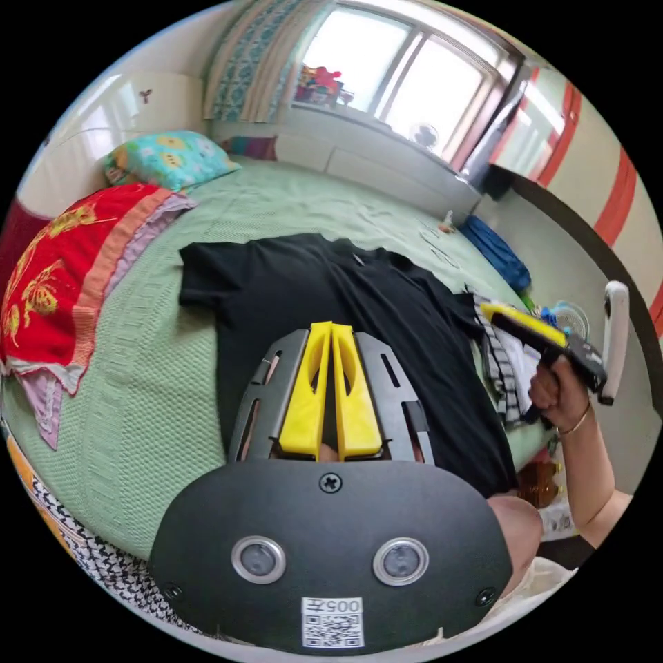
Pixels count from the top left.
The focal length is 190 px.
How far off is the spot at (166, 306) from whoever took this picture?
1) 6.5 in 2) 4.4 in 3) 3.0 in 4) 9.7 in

4

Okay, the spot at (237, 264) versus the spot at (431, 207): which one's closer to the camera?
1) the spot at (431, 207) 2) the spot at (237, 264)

2

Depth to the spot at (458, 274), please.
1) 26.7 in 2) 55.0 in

1

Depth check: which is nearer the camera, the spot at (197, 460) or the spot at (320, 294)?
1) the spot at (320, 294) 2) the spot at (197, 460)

2

